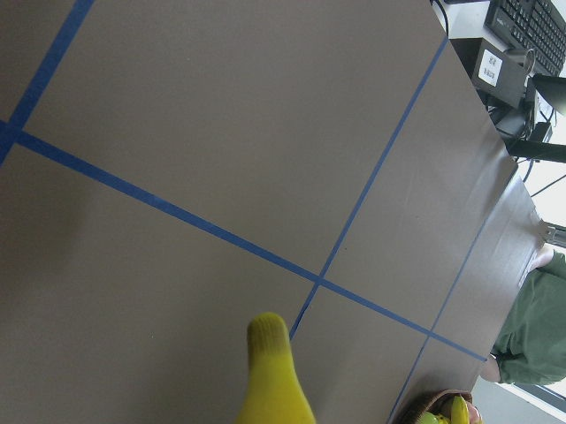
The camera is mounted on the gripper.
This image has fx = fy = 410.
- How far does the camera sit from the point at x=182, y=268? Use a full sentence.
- Along the camera's viewing axis, the point at x=182, y=268 is 0.42 meters out.
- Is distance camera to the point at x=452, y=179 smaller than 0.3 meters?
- No.
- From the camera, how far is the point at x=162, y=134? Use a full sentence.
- In camera coordinates, the point at x=162, y=134 has a depth of 0.37 meters.
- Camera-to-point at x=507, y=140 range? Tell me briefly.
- The point at x=507, y=140 is at a depth of 0.96 meters.
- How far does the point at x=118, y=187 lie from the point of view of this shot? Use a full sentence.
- The picture puts the point at x=118, y=187 at a depth of 0.35 meters.
